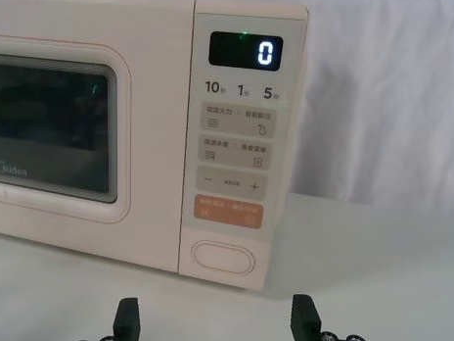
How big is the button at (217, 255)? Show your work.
Actual size ≈ 5.8 cm
Edge pixels: (191, 251), (254, 263)
Apparent size = √((254 - 191)² + (263 - 251)²) = 64 px
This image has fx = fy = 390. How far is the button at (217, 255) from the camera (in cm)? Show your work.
Distance = focal length × actual size / apparent size = 390 × 5.8 / 64 = 35.3 cm
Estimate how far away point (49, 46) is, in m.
0.317
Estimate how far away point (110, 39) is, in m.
0.302
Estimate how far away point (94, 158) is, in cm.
35.2
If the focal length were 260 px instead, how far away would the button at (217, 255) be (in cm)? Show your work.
Distance = focal length × actual size / apparent size = 260 × 5.8 / 64 = 23.6 cm
